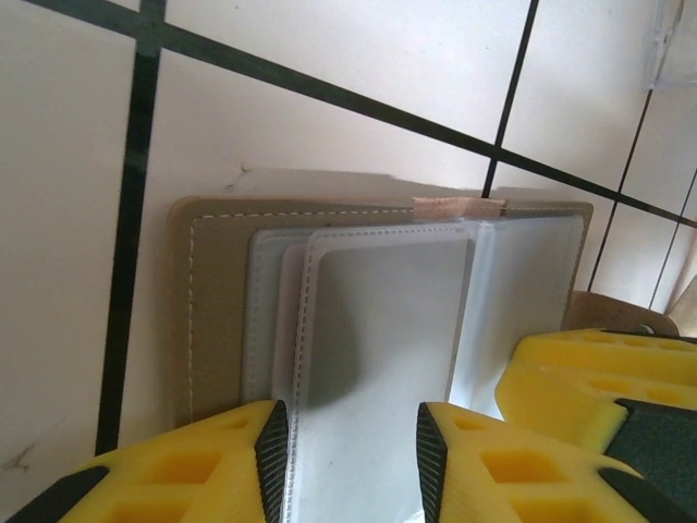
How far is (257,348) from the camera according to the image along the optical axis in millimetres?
88

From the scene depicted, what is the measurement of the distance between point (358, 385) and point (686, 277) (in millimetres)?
307

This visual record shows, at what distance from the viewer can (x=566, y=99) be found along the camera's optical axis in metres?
0.147

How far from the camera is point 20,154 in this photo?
0.063 meters

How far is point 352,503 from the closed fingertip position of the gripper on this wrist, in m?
0.038

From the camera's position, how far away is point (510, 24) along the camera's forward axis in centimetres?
11.9

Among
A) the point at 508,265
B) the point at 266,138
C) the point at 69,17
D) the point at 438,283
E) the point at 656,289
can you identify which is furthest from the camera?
the point at 656,289

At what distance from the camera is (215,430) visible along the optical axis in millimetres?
75

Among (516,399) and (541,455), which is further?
(516,399)

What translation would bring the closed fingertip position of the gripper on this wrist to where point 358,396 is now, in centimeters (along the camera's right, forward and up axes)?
(0.2, 1.2, 0.2)

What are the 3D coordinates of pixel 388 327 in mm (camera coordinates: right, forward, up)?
(10, 106, -15)

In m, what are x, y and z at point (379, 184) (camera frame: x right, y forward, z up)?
(0.008, 0.106, 0.020)

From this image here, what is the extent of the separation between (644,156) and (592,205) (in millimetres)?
49

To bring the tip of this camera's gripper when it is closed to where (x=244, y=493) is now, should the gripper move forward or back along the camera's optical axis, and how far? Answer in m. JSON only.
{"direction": "back", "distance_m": 0.032}

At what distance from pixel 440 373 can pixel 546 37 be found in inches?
4.20

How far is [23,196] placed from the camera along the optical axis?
0.064 m

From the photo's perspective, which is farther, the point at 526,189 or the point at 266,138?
the point at 526,189

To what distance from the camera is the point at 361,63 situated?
94 mm

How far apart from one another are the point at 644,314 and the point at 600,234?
40mm

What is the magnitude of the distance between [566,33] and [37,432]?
0.569 ft

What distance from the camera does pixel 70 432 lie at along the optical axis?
0.078 m

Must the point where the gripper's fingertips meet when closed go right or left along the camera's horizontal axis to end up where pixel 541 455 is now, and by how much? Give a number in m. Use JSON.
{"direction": "right", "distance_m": 0.030}

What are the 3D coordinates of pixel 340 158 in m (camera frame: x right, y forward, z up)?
(-0.001, 0.097, 0.024)

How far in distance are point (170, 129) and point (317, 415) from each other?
0.068 m

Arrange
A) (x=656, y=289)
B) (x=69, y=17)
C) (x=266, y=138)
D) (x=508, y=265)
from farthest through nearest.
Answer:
(x=656, y=289)
(x=508, y=265)
(x=266, y=138)
(x=69, y=17)

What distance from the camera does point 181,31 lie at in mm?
71
